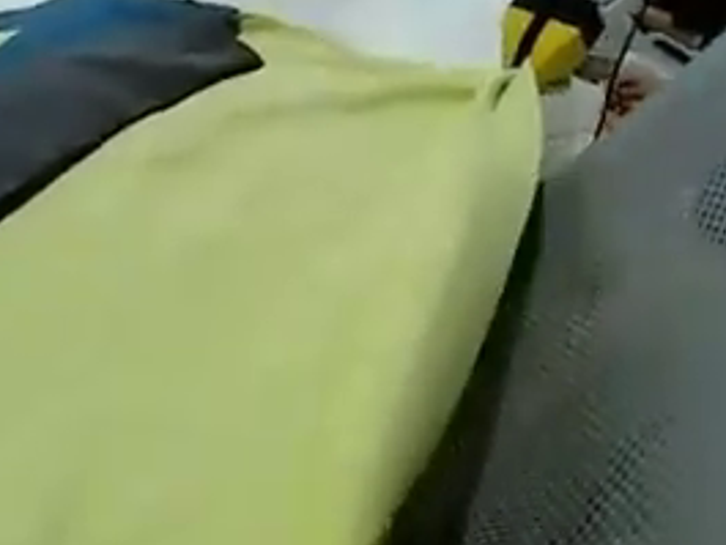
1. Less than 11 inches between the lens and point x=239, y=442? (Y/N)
Y
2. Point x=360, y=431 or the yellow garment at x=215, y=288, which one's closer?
point x=360, y=431
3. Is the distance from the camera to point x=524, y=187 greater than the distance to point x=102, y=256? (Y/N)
Y
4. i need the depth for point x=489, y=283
7.7 inches
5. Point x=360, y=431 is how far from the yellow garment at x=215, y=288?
3.1 inches
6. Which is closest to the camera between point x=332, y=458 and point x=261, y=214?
point x=332, y=458
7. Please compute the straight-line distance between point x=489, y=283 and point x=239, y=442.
3.9 inches
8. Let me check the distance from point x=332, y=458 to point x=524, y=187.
5.7 inches
